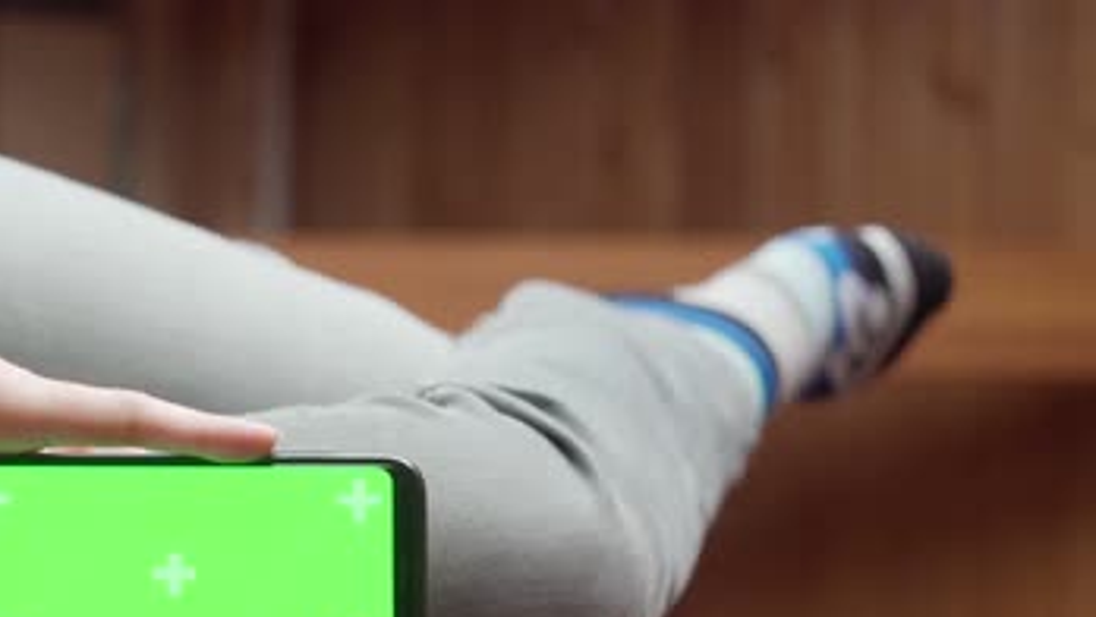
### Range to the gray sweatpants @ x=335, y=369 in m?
Approx. 1.40 meters.

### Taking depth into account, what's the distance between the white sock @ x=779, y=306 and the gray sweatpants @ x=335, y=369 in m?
Approx. 0.32 meters.

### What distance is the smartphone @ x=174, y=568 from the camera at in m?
Approx. 1.24 meters.

